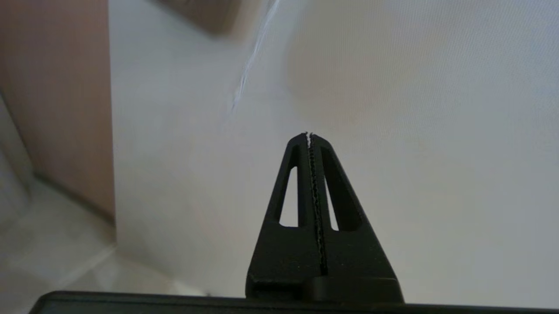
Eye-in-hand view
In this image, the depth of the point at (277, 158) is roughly 32.8 cm.
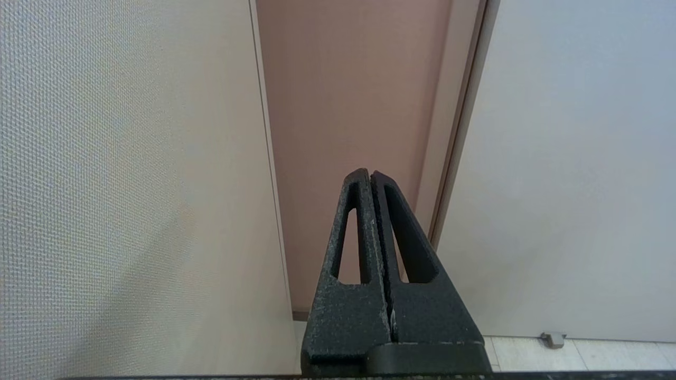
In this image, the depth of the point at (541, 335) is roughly 78.8 cm.
